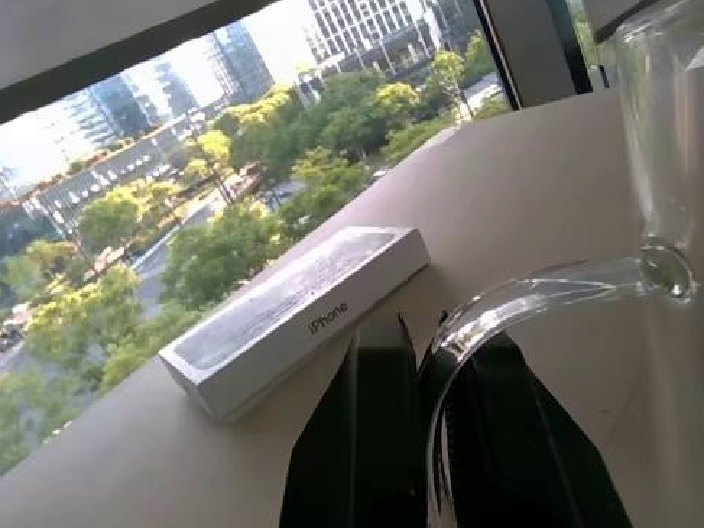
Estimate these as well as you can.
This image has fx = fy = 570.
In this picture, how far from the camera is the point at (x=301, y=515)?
approx. 6.2cm

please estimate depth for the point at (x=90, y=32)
approx. 63.2cm

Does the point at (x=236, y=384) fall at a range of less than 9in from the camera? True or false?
false

